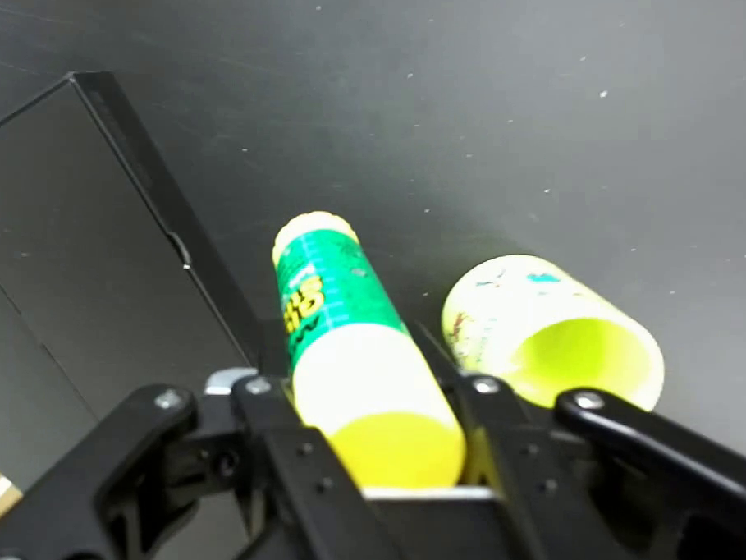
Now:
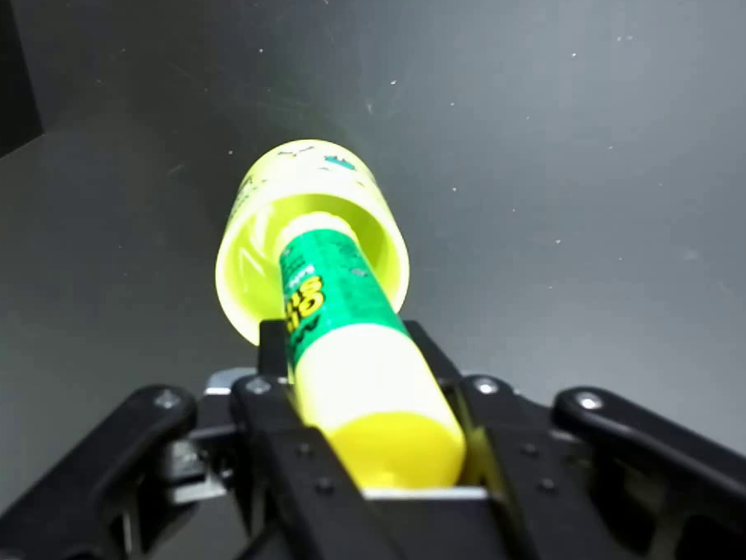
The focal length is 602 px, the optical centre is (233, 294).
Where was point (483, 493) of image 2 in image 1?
on the gripper
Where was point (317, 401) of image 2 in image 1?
moved
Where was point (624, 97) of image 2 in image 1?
out of view
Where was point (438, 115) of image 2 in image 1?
[595, 200]
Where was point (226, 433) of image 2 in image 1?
on the gripper
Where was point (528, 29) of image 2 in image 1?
[648, 108]
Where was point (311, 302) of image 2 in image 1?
moved
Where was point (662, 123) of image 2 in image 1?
out of view
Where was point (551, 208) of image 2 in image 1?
[729, 232]
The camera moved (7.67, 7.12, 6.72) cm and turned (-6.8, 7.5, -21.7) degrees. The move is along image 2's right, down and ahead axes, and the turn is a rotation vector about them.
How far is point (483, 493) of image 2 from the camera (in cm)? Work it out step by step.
Same point in image 1: it moves with the camera, so can't triangulate
Estimated depth ≈ 9.9 cm
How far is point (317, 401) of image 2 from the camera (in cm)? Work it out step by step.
Same point in image 1: it moved, so can't triangulate
Estimated depth ≈ 13.0 cm
